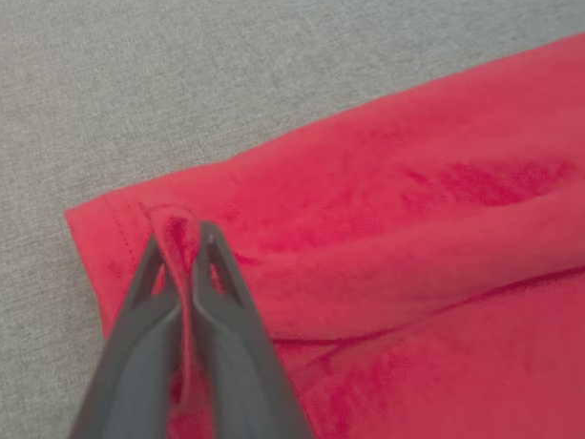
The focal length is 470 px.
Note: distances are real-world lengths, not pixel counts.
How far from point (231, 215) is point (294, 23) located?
116mm

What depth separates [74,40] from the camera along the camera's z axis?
198 millimetres

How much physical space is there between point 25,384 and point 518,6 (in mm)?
255

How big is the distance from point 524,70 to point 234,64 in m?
0.11

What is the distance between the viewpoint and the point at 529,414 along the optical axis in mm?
141

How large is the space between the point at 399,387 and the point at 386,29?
0.15 metres

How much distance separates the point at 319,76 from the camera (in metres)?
0.20

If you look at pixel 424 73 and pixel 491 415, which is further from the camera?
pixel 424 73

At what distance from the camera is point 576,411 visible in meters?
0.14

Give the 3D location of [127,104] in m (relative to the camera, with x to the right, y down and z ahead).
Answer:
(-0.067, -0.047, 0.182)

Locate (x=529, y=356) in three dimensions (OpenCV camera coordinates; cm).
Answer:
(5.9, 3.4, 13.7)

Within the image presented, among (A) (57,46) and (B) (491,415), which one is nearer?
(B) (491,415)

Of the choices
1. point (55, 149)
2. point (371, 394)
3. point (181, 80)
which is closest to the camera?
point (371, 394)

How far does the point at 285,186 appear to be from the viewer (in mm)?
150

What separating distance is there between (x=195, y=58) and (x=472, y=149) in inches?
4.50

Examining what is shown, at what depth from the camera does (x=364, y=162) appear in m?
0.16

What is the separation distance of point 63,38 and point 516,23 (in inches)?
8.14

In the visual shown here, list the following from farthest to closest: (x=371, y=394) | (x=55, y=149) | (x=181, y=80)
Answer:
(x=181, y=80) → (x=55, y=149) → (x=371, y=394)

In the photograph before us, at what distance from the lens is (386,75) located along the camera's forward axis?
0.20 m

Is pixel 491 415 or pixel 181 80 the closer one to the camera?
pixel 491 415

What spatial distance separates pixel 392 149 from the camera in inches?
6.28

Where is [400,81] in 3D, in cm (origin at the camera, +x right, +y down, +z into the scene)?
(4.4, -5.7, 20.2)

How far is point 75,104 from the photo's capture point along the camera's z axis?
18.0 centimetres
